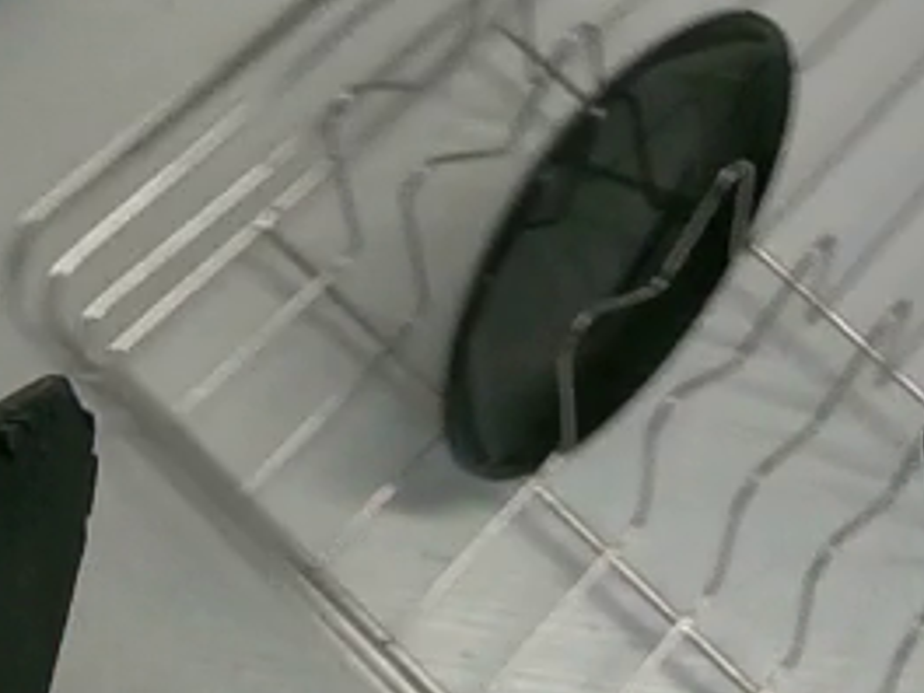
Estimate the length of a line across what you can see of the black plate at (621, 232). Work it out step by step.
Actual size: about 14.0 cm
Edges: (460, 467), (768, 21)
Apparent size = sqrt((768 - 460)^2 + (467 - 21)^2) = 542 px
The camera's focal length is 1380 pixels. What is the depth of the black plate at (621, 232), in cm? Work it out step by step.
Distance from the camera = focal length * actual size / apparent size = 1380 * 14.0 / 542 = 35.6 cm
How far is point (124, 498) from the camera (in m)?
0.40
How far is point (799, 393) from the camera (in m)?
0.45
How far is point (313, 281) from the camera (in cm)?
43.8
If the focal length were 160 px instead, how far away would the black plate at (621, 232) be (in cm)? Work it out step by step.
Distance from the camera = focal length * actual size / apparent size = 160 * 14.0 / 542 = 4.1 cm
